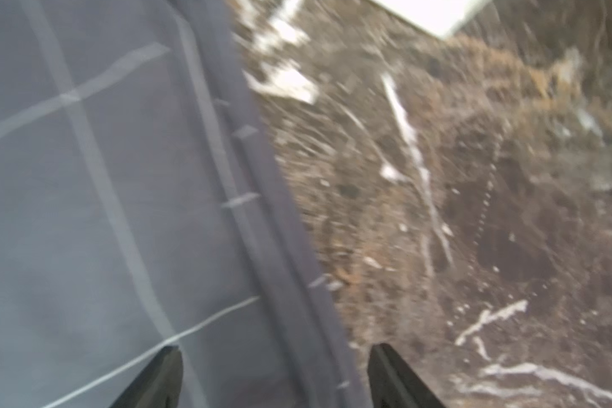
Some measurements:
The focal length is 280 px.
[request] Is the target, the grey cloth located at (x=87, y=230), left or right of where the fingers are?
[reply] left
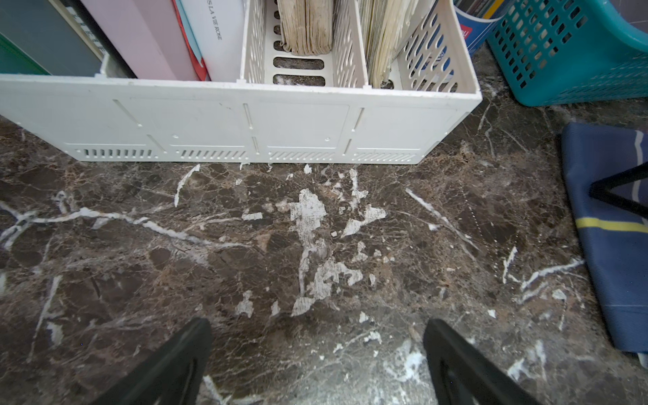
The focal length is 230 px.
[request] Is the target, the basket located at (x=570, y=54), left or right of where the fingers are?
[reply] right
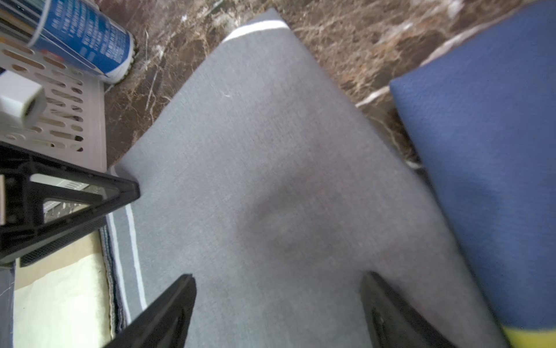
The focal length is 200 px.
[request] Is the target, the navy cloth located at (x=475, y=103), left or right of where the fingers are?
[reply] right
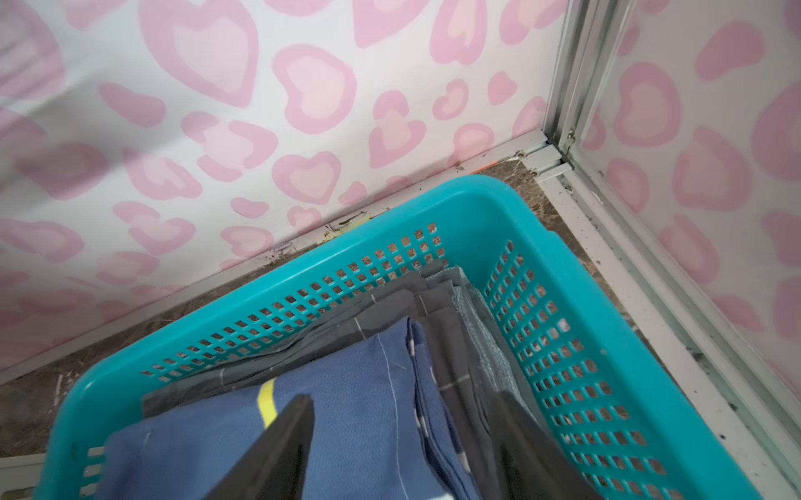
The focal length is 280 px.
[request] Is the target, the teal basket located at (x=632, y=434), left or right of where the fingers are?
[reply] right
